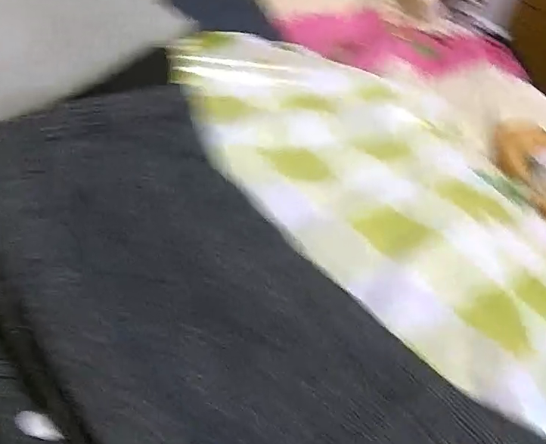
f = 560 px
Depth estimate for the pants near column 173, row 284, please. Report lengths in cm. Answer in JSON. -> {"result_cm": 25.8}
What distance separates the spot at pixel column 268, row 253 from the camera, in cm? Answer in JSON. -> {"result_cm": 28.3}
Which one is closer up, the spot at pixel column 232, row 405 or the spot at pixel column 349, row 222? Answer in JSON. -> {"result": "spot at pixel column 232, row 405"}
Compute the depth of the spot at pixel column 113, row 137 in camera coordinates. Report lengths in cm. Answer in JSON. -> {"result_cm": 31.1}
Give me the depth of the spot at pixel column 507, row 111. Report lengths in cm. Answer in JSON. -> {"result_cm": 85.8}
